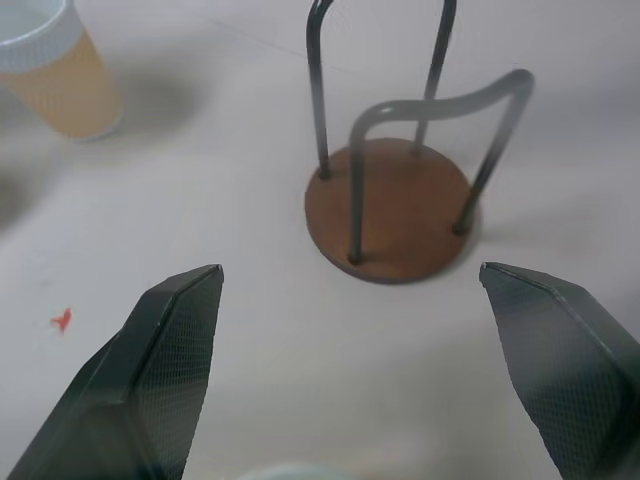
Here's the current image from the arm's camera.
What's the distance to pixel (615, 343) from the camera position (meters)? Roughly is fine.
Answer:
0.06 m
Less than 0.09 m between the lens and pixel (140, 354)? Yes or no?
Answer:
yes
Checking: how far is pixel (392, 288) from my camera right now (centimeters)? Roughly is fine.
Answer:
22 cm
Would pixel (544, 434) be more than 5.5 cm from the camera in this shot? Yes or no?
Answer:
yes
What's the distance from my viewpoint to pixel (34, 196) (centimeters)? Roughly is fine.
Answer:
27 cm
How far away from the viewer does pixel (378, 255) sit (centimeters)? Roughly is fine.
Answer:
23 cm
